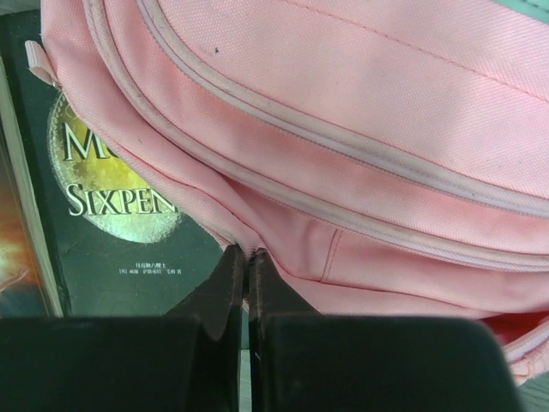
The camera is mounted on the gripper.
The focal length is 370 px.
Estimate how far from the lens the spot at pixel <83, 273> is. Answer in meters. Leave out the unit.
0.243
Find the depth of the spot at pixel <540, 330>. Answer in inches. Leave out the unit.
6.6
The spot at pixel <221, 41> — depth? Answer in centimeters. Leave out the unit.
12.7
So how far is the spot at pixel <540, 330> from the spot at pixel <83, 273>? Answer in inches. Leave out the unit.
10.2
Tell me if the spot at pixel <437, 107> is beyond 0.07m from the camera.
yes
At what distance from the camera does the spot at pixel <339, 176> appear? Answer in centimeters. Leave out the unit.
14.6
